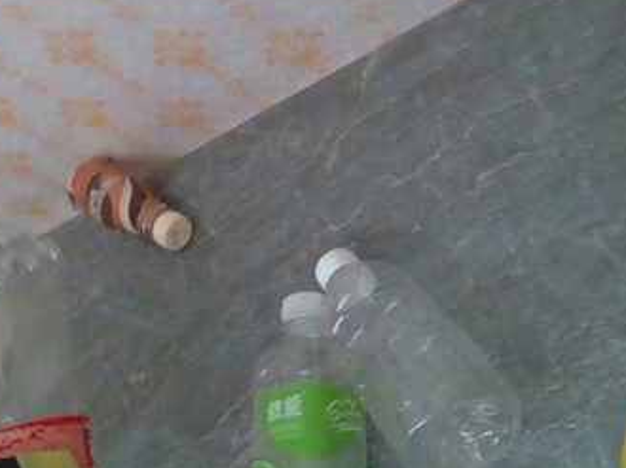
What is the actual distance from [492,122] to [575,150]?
6.4cm

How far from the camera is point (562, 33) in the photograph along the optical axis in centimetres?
46.8

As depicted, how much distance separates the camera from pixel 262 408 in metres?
0.45

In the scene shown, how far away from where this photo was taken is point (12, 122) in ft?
2.30

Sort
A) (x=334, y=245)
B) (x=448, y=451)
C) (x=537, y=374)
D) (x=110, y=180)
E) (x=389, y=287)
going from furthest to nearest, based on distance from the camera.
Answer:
(x=110, y=180)
(x=334, y=245)
(x=389, y=287)
(x=537, y=374)
(x=448, y=451)

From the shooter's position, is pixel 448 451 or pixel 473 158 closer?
pixel 448 451

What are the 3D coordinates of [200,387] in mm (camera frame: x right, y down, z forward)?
(-88, 117, 582)

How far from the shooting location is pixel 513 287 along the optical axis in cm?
43.1

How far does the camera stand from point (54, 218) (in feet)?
2.87

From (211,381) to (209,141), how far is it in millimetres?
246

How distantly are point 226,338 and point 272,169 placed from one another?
0.14 m

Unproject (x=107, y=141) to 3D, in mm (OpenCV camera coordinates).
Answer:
(-207, -93, 726)

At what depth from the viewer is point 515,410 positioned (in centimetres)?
37.7

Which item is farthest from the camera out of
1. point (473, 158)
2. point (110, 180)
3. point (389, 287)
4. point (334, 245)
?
point (110, 180)

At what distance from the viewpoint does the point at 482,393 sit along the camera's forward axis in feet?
1.19

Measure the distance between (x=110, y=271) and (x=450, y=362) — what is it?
45.1cm

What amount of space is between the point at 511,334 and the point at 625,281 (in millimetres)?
66

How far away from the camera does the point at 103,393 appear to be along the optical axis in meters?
0.67

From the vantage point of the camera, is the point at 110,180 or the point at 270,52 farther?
the point at 110,180

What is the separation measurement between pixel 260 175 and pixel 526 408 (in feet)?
1.00

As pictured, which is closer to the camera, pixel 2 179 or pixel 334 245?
pixel 334 245

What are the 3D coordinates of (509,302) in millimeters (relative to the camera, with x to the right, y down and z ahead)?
(109, 37, 430)

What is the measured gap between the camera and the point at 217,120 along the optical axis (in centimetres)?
69.0
